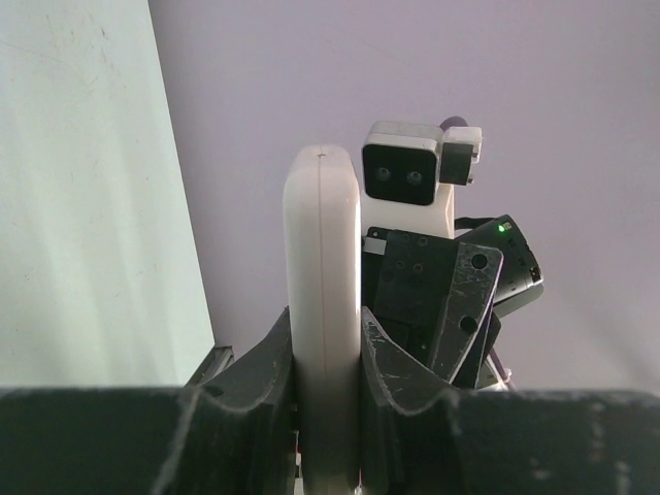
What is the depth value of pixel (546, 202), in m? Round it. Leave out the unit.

0.74

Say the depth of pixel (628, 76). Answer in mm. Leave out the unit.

701

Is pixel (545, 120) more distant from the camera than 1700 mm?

no

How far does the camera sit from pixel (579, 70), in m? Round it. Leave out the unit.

0.70

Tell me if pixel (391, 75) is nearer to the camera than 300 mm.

no

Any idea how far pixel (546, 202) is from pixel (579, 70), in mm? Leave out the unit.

234

